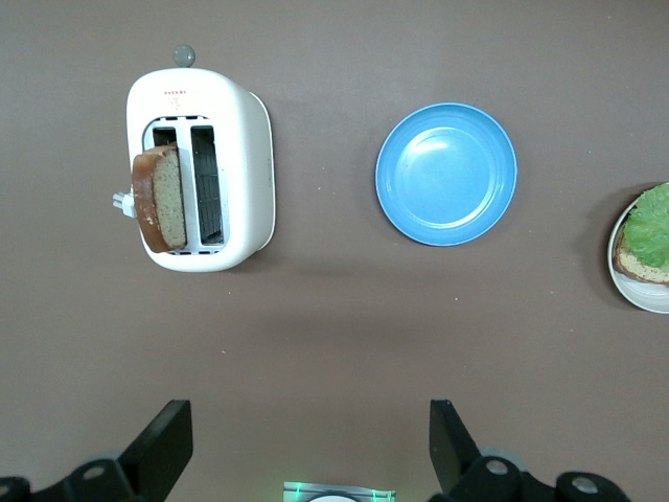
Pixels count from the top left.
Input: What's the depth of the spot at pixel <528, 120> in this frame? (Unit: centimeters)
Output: Approx. 57.3 cm
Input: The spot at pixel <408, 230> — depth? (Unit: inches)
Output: Approx. 23.2 in
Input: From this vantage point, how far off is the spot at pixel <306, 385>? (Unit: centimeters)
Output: Approx. 66.3 cm
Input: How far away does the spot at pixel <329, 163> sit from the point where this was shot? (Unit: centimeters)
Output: Approx. 59.1 cm
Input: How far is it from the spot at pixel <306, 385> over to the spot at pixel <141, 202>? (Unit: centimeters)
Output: Approx. 41.1 cm
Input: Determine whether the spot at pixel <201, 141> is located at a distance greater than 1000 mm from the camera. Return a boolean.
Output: False
